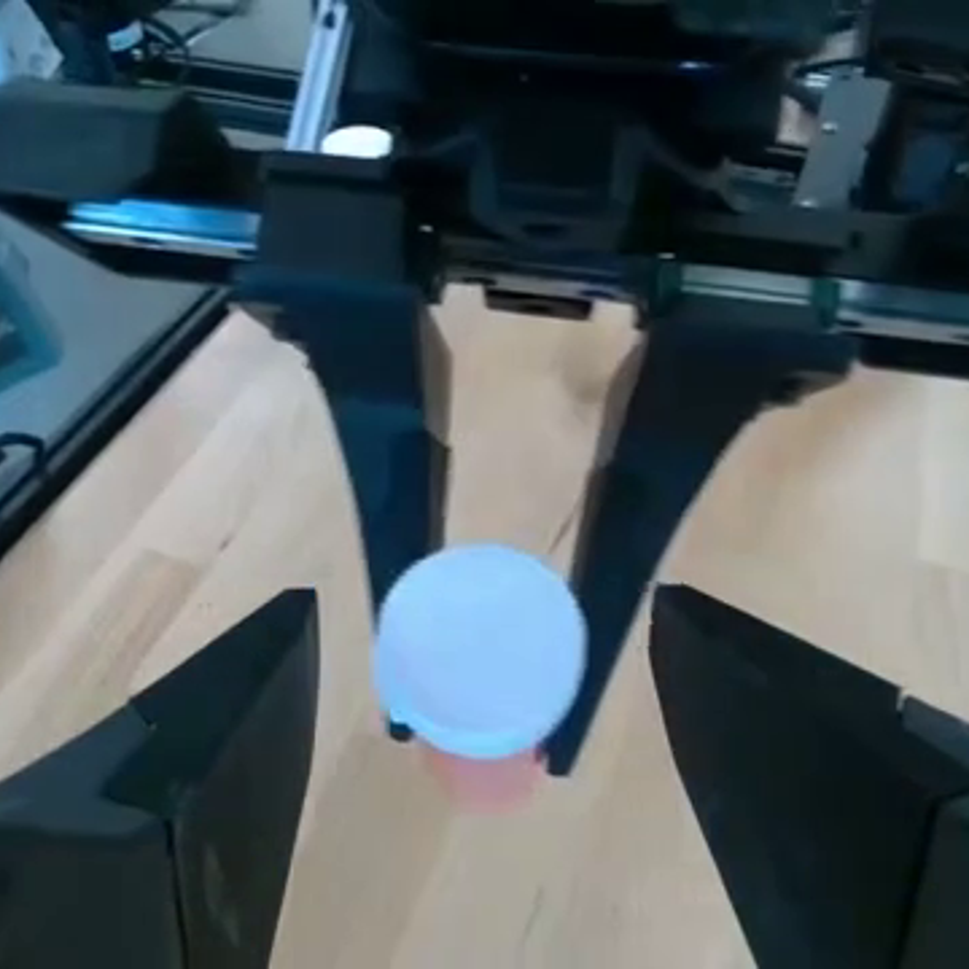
To point the jaws dead-on at the white cap at (480, 623), how much should they move horizontally and vertically in the end effector's frame? Roughly is fine.
=> Left 3 millimetres; up 3 millimetres
Please report the distance between the lens and the white cap at (480, 623).
A) 477 millimetres
B) 106 millimetres
C) 50 millimetres
D) 225 millimetres
=> B
